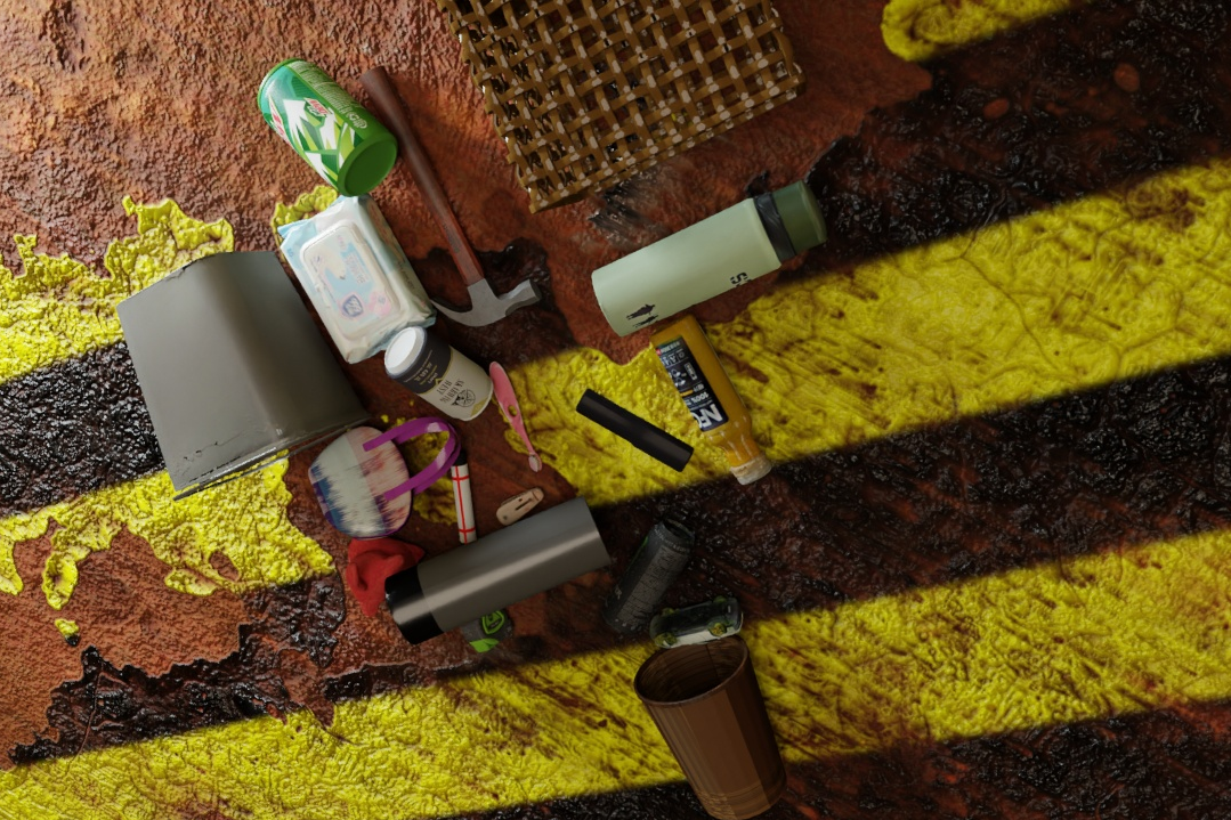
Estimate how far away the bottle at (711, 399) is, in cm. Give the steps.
Edge pixels: (669, 324), (756, 481)
True span across the view ≈ 18.9 cm
Apparent span = √((756 − 669)² + (481 − 324)²) = 179 px
Focal length ≈ 1050 px
Depth = focal length × true span / apparent span = 1050 × 18.9 / 179 = 110.9 cm
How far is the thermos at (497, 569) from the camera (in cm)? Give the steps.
Edge pixels: (390, 614), (596, 528)
True span across the view ≈ 24.9 cm
Apparent span = √((596 − 390)² + (614 − 528)²) = 223 px
Depth = focal length × true span / apparent span = 1050 × 24.9 / 223 = 117.2 cm
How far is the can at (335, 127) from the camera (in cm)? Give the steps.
Edge pixels: (268, 72), (383, 180)
True span across the view ≈ 16.7 cm
Apparent span = √((383 − 268)² + (180 − 72)²) = 158 px
Depth = focal length × true span / apparent span = 1050 × 16.7 / 158 = 111.0 cm
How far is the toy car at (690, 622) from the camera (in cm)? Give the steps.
Edge pixels: (649, 634), (742, 611)
True span across the view ≈ 10.7 cm
Apparent span = √((742 − 649)² + (634 − 611)²) = 96 px
Depth = focal length × true span / apparent span = 1050 × 10.7 / 96 = 117.0 cm
